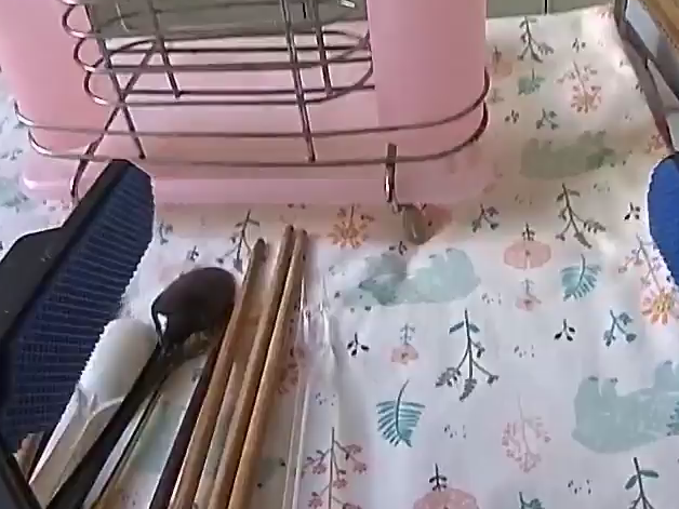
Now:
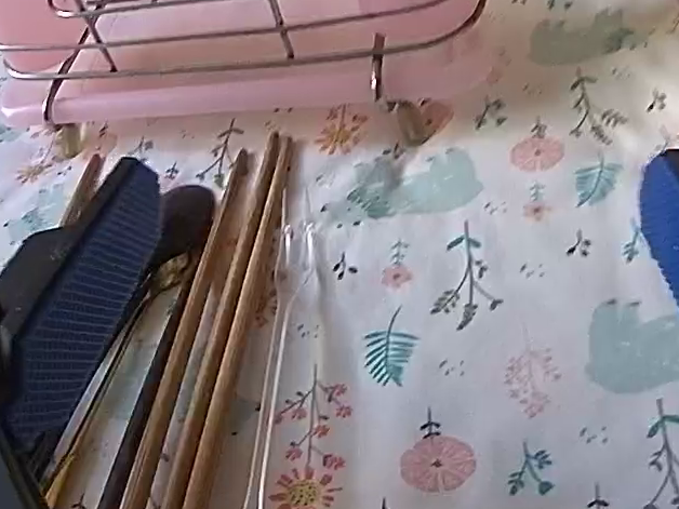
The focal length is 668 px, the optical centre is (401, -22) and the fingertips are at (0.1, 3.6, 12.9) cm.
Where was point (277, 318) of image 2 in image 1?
[299, 388]
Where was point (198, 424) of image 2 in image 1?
[228, 478]
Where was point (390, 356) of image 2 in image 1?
[400, 421]
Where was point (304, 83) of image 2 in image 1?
[320, 183]
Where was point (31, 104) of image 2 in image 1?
[56, 180]
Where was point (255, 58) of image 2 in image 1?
[277, 158]
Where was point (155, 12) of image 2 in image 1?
[185, 109]
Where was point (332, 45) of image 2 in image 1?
[351, 152]
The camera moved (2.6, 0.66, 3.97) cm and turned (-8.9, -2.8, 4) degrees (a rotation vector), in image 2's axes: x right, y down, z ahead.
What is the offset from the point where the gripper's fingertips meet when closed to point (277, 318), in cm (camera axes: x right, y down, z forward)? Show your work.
Same point in image 1: (299, 388)
Lens distortion: significant, but it mostly cancels in the depth
Without the rotation = (299, 388) rotated by (8.9, 2.8, -4) degrees = (362, 259)
Shift in x = 362 − 277 = 85 px
Pixels from centre = 362 − 401 = -39 px
Depth = (focal length × move right − pixels from centre × move ahead) ÷ shift = (668 × 2.6 − (-39) × 3.97) ÷ 85 = (1736.8 − (-154.83)) ÷ 85 = 1891.63 ÷ 85 = 22.3 cm
Right of the camera ≈ -4.6 cm
Down from the camera ≈ 12.6 cm
From the fingertips = (right, down, depth) − fingertips = (-4.6, 12.6, 22.3) − (0.1, 3.6, 12.9) = (-4.7, 9.0, 9.4) cm
Between the fingers? no
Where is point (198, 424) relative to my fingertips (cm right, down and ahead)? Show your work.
Same point in image 1: (228, 478)
Lens distortion: too large to triangulate
Estimated depth ≈ 18.1 cm
Right of the camera ≈ -6.9 cm
Down from the camera ≈ 15.1 cm
From the fingertips = (right, down, depth) − fingertips = (-6.9, 15.1, 18.1) − (0.1, 3.6, 12.9) = (-7.0, 11.5, 5.2) cm
Between the fingers? no
